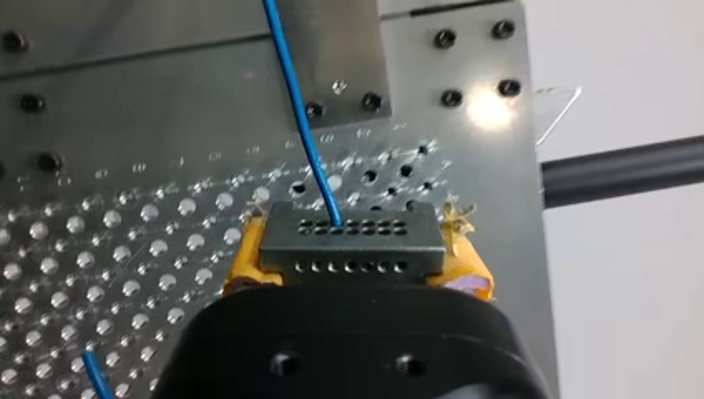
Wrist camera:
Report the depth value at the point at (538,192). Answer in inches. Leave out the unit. 11.7
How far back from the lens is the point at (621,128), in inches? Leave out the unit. 12.9
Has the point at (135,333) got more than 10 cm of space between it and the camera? yes
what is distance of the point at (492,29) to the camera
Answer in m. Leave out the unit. 0.279
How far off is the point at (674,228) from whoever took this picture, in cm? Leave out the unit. 34.2
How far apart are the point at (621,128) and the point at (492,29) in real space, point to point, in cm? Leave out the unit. 12.0
